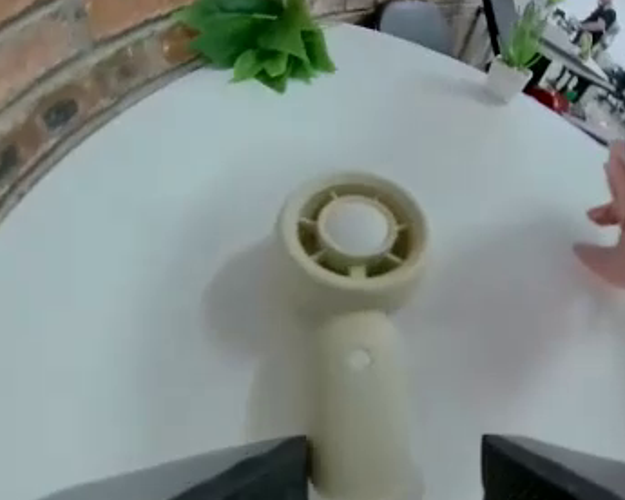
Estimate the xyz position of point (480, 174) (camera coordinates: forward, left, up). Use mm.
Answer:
(201, -137, 70)

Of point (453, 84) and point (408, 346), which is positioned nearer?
point (408, 346)

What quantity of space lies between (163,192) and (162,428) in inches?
5.73

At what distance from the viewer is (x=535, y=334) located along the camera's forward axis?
0.123m

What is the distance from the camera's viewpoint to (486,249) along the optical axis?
0.158m

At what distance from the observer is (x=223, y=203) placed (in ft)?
0.594

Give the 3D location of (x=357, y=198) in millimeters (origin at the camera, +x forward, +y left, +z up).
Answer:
(126, -20, 24)

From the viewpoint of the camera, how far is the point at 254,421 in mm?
110

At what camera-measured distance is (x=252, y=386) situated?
0.388 ft

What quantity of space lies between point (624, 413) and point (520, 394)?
0.103 meters

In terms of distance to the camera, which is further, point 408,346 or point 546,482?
point 408,346

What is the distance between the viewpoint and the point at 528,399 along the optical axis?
102 mm

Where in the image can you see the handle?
(361, 399)

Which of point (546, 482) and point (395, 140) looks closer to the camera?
point (546, 482)

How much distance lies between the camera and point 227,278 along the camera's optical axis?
5.94 inches

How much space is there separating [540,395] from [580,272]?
0.117 metres

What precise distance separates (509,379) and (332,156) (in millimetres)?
193

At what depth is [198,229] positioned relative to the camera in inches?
6.72
